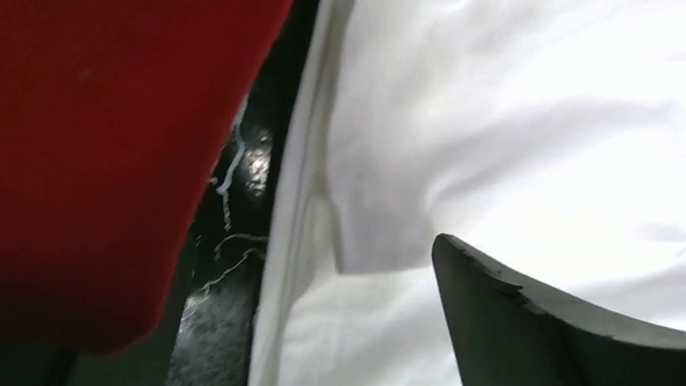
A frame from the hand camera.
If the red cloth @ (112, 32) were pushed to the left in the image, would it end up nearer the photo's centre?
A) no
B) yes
A) no
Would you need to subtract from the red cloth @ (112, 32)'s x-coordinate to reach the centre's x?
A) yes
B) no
B) no
